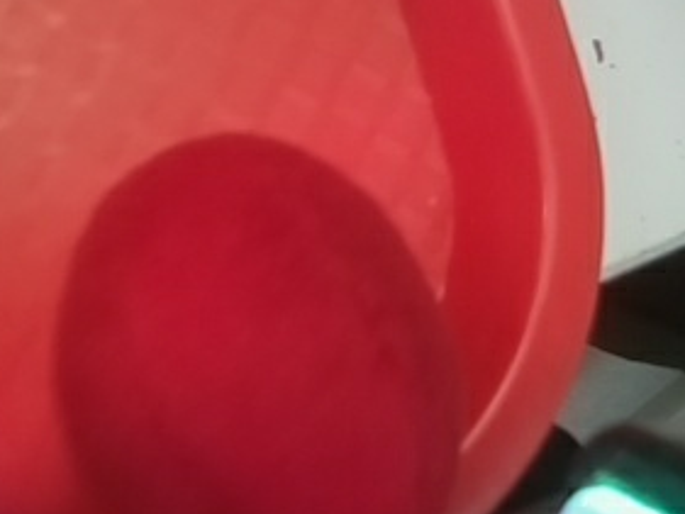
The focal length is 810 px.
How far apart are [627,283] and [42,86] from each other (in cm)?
10.2

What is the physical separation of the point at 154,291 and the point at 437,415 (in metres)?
0.030

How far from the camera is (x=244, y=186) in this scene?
0.081 metres

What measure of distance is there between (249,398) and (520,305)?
0.056 metres

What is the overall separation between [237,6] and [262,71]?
0.034ft

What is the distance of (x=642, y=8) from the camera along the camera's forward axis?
14.1 cm

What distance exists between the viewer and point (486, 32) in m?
0.118

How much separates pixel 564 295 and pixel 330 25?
0.053 meters

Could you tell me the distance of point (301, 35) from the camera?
0.121 metres

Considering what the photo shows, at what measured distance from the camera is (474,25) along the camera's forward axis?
119 millimetres

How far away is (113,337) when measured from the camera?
76 millimetres

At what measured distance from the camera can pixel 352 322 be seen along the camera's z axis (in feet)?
0.253

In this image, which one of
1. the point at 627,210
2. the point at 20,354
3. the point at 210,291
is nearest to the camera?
the point at 210,291

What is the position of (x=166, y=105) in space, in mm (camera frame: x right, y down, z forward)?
(-25, -22, 113)

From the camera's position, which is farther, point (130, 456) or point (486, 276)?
point (486, 276)

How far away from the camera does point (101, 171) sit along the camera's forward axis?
10.9 centimetres

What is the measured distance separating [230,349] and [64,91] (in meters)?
0.054

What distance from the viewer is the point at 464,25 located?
4.74 inches

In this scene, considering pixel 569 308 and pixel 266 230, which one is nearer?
pixel 266 230

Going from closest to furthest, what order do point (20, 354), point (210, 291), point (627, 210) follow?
1. point (210, 291)
2. point (20, 354)
3. point (627, 210)

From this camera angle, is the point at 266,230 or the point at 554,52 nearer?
the point at 266,230

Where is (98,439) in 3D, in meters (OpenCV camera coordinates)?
(-0.025, 0.019, 0.080)

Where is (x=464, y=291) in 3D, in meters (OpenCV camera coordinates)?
(0.018, 0.005, 0.123)
